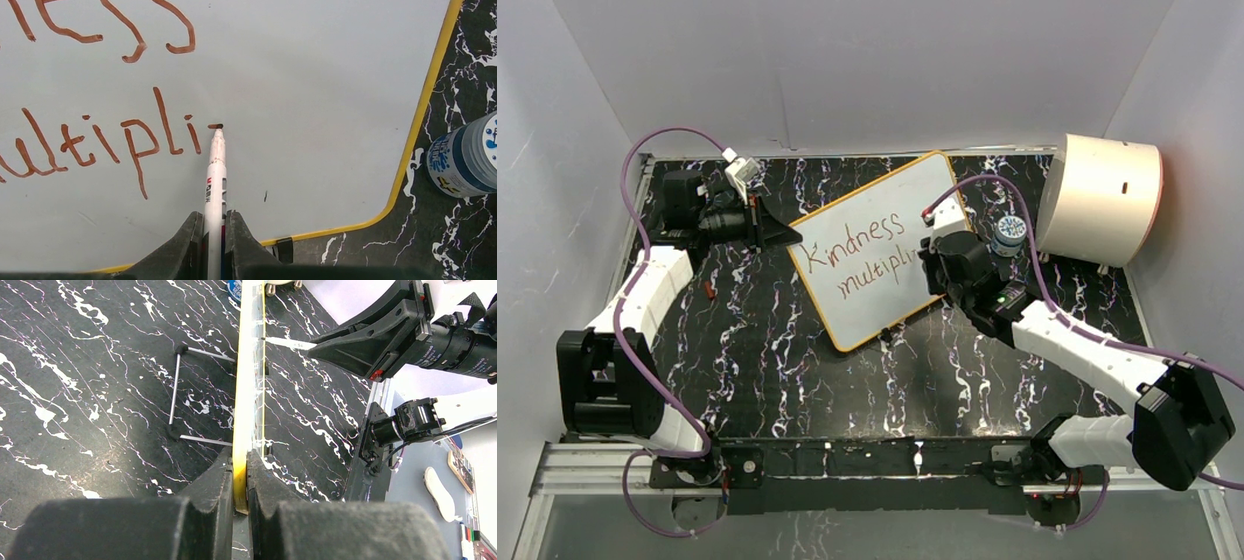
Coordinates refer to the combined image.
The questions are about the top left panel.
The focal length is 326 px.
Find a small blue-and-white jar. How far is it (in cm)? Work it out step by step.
Pixel: (482, 151)
Edges: (481, 118), (496, 192)
Span in the image = √((496 − 481)² + (192 − 118)²) = 76 px
Physical span ≈ 6.1 cm
Depth = focal length × physical span ÷ span in the image = 326 × 6.1 ÷ 76 = 26.2 cm
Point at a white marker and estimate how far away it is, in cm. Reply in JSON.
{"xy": [216, 177], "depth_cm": 15.8}
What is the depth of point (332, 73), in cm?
17.6
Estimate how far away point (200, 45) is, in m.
0.156
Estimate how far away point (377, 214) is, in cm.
26.3
